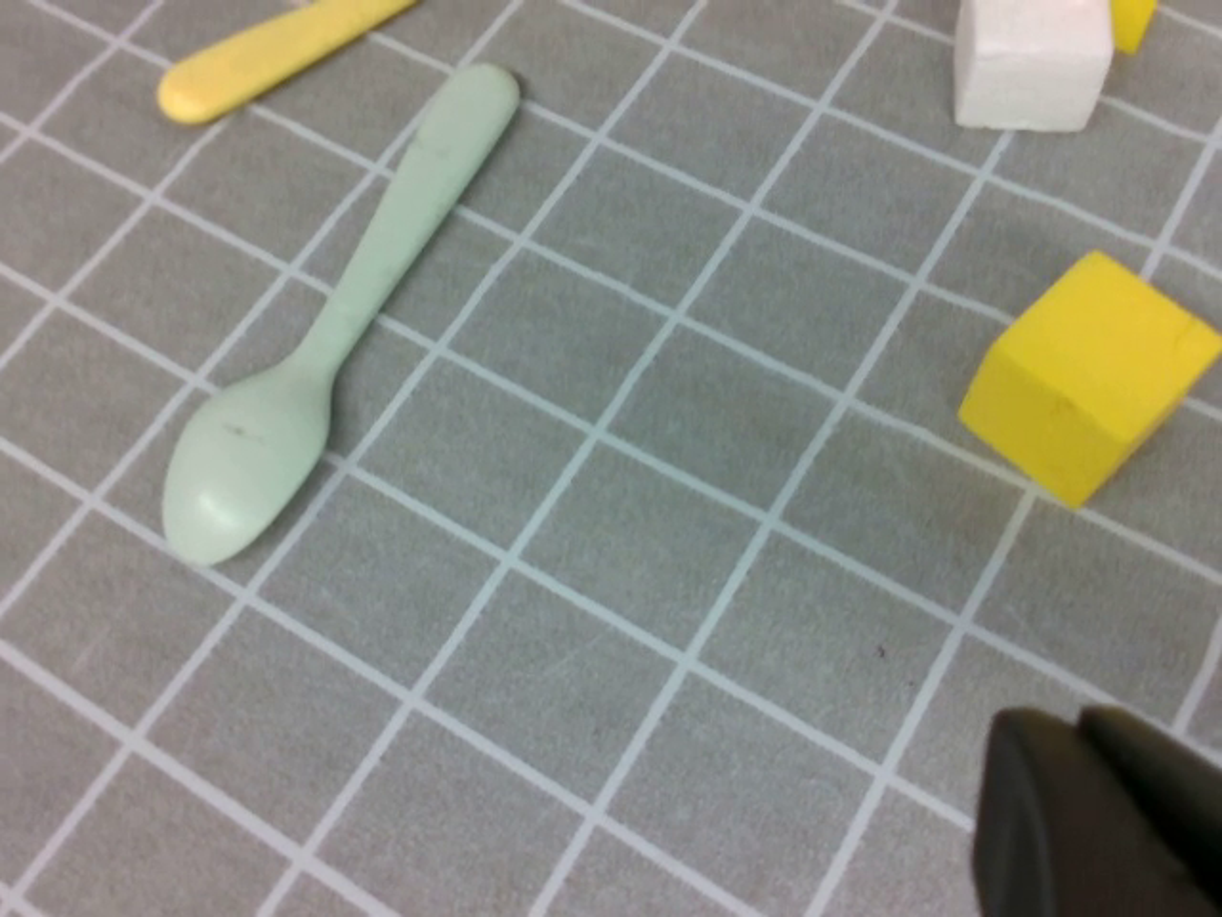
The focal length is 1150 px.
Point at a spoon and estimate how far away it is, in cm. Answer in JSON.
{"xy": [335, 325], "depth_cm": 29.7}
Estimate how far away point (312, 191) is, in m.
0.32
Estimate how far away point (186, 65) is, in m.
0.33
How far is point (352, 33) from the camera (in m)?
0.34
